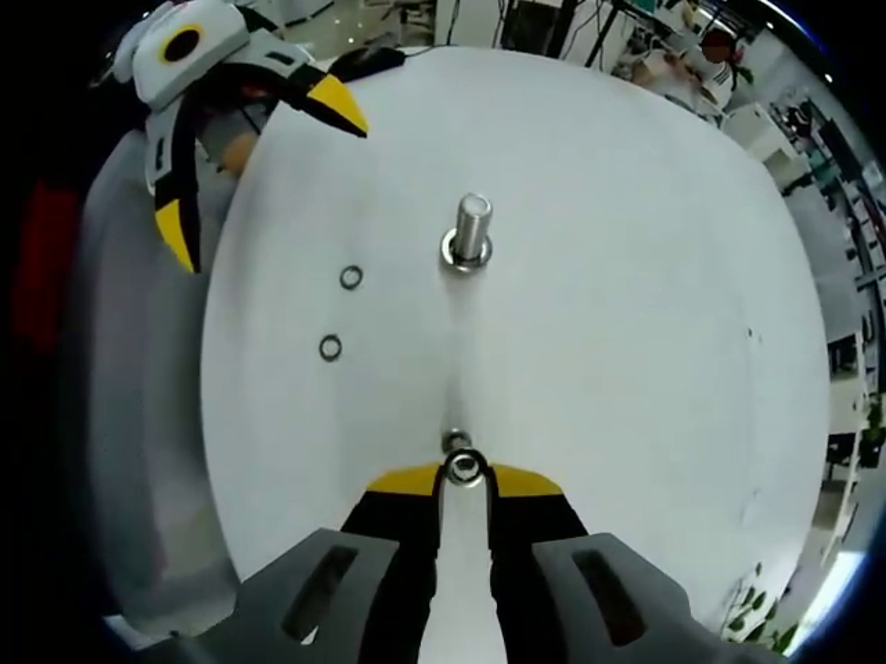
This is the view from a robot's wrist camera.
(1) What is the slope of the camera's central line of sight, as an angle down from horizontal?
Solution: 78°.
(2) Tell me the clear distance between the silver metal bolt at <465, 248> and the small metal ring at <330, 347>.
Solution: 9.1 cm.
